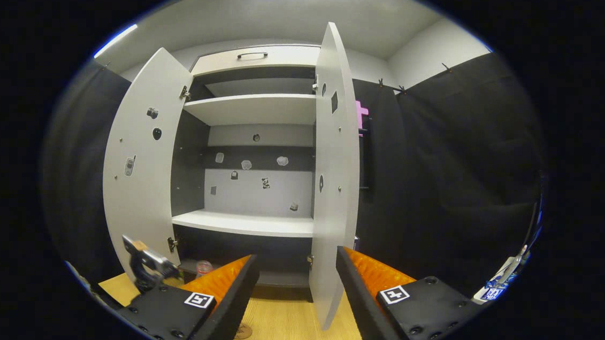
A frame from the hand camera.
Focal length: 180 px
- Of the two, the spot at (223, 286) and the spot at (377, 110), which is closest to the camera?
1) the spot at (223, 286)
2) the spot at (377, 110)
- 1
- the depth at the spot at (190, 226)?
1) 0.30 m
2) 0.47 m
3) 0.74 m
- 2
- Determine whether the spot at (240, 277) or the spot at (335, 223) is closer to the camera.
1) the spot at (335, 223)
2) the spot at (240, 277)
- 2
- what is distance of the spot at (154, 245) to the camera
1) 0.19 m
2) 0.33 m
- 2
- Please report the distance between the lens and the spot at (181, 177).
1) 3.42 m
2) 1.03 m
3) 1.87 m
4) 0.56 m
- 4
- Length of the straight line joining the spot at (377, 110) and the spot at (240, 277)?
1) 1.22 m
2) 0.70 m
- 1
